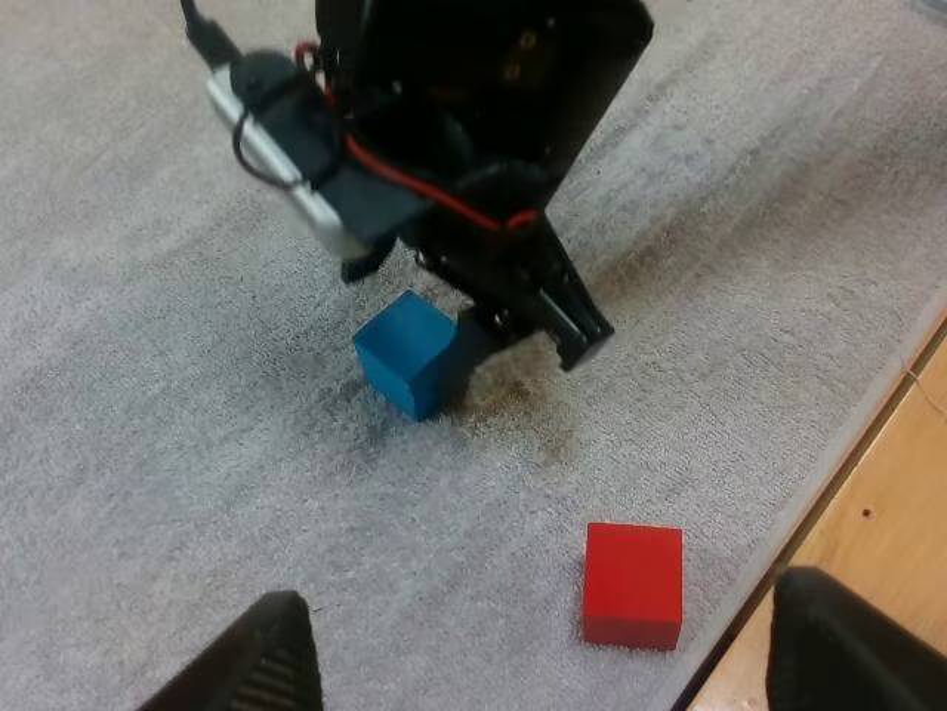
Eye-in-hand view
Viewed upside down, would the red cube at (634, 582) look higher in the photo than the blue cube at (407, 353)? Yes
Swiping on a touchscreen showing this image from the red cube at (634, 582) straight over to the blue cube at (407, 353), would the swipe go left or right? Left
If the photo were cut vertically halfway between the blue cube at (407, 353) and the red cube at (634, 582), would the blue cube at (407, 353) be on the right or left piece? Left
